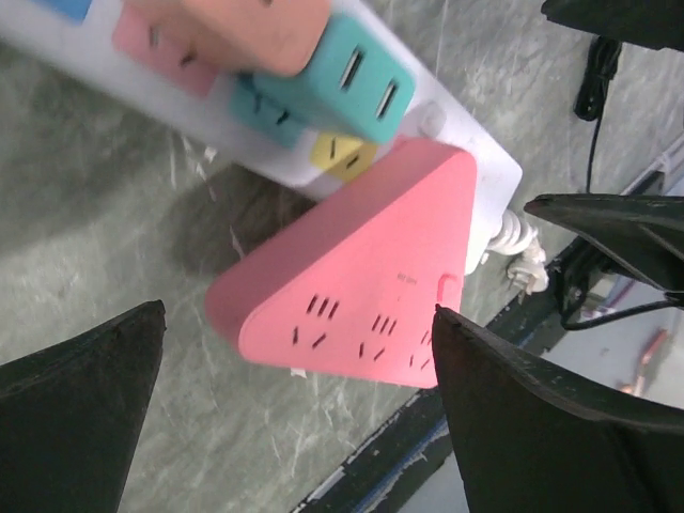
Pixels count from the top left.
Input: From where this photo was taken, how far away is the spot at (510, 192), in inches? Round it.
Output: about 12in
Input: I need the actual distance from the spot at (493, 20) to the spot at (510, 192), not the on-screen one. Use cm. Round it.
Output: about 10cm
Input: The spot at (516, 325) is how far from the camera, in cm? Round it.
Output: about 45cm
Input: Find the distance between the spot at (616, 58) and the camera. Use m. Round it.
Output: about 0.36m
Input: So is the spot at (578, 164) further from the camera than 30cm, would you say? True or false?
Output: true
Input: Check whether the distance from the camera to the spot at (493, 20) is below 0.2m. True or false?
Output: false
